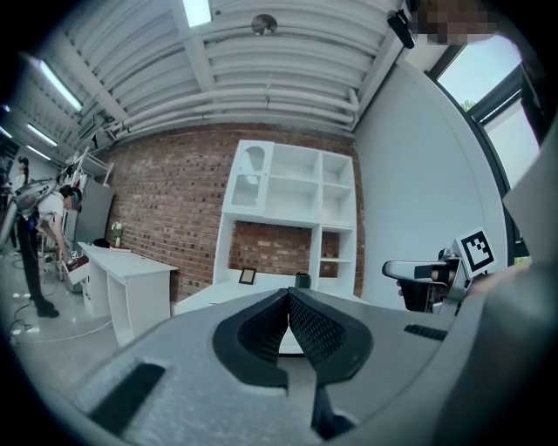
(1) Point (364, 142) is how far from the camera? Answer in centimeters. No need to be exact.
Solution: ~128 cm.
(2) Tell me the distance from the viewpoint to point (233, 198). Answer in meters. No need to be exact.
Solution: ~0.89 m.
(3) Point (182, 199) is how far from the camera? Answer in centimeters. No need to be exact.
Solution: ~117 cm.
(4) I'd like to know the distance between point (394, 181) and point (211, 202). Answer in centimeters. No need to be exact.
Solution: ~166 cm.
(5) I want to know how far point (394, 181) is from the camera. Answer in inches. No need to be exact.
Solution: ~35 in.
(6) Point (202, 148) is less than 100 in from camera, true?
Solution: Yes.
